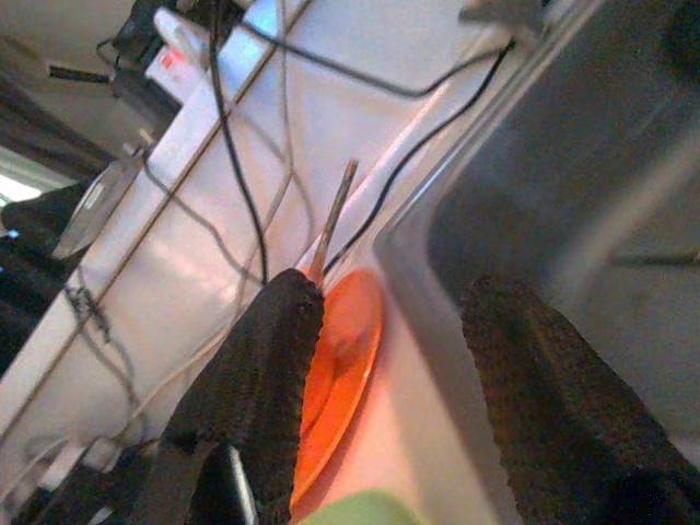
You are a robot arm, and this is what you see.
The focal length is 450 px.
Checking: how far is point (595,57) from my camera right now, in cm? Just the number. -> 39.1
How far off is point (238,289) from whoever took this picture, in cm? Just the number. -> 53.0
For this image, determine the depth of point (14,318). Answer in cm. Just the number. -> 56.3
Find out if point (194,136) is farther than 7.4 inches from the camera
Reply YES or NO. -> YES.
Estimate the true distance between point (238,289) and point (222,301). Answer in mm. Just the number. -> 28
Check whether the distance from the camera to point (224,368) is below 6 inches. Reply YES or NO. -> YES.
